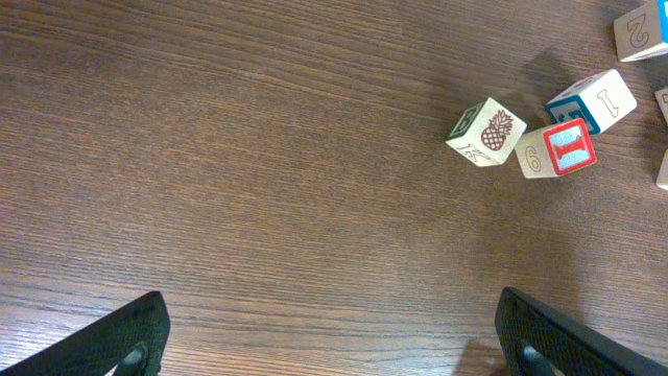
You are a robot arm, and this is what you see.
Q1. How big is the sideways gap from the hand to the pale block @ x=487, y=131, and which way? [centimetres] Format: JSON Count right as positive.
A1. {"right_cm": 9.4}

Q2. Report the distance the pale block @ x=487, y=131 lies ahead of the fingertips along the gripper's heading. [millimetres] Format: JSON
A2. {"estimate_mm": 130}

